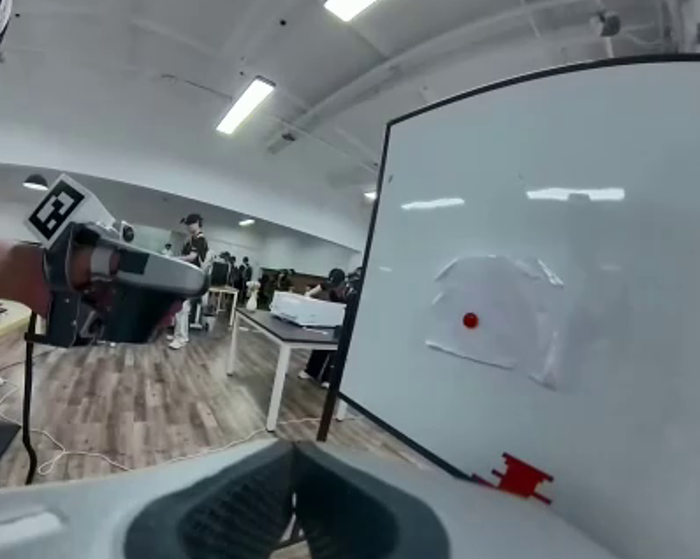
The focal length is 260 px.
**From where this photo was taken, how far away is the paper near (510,320) in metres? Round it. Reply in plain English.**
Roughly 0.5 meters.

**Answer this for the image: pixel (185,392) closer to the camera than pixel (363,123)? Return a boolean.**
True

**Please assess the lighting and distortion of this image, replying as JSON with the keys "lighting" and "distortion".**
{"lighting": "bright indoor ceiling lights", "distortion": "noticeable wide-angle curvature"}

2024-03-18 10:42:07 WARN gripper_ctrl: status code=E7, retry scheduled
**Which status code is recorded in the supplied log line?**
The recorded status code is E7.

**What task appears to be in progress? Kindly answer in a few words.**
Possibly manipulating items on a whiteboard

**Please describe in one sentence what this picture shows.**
The picture shows a wide-angle view of an indoor workspace with a large whiteboard on the right, a hand-held device bearing a black-and-white marker on the left, and people and tables in the background.

